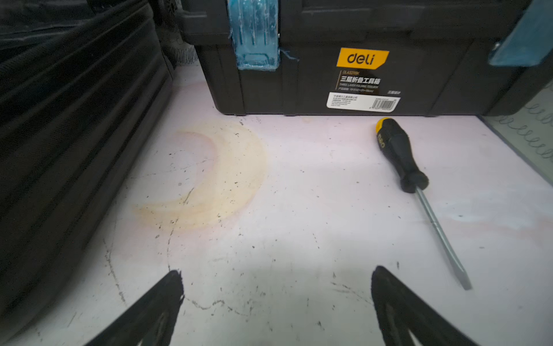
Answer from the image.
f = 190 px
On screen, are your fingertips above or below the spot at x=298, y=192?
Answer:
The fingertips appear below the spot at x=298, y=192 in the photo.
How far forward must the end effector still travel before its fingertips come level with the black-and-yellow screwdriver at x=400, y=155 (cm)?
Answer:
Estimated 11.6 centimeters.
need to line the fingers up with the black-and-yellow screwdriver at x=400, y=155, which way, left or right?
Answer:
Confirmed: right.
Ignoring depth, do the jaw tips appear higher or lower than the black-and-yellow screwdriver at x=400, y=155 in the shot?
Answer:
In the shot, the jaw tips appear lower than the black-and-yellow screwdriver at x=400, y=155.
